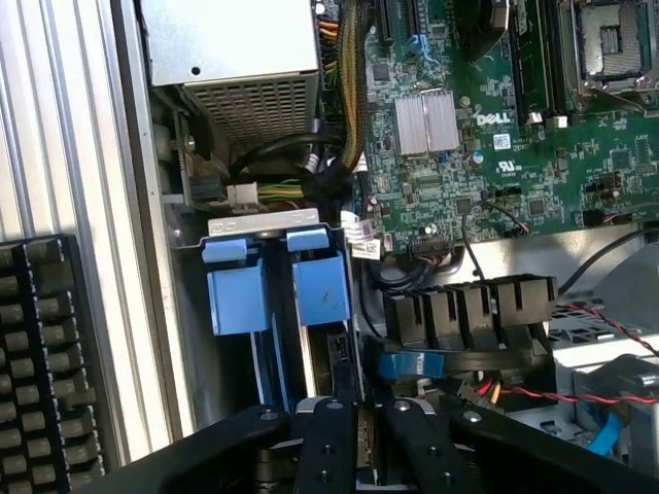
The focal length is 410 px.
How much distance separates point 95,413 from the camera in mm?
299

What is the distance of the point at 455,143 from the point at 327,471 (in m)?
0.269

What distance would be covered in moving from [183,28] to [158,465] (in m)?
0.146

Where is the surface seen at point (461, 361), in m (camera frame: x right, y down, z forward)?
(0.066, 0.055, 0.201)

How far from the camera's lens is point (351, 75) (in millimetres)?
222

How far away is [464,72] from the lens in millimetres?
307

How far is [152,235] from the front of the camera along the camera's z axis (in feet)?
0.490

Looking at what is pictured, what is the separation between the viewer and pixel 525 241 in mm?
325

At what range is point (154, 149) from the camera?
0.150 metres

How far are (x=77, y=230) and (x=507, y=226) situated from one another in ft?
1.101

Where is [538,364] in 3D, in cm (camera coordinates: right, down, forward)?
(12.2, 6.6, 23.5)

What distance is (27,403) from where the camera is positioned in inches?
11.03

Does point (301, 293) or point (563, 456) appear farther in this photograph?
point (301, 293)

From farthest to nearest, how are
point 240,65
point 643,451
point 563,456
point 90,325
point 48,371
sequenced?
point 90,325, point 48,371, point 643,451, point 240,65, point 563,456

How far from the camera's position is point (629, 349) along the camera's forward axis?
238 mm

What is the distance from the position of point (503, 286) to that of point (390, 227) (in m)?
0.098

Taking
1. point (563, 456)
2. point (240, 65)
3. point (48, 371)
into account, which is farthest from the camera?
point (48, 371)

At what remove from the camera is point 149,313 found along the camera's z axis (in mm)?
323

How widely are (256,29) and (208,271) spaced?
0.095 metres

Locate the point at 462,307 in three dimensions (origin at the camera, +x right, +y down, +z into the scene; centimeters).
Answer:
(7.9, 3.3, 23.8)

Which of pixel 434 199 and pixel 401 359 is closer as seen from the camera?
pixel 401 359

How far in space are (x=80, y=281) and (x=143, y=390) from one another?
0.100 m
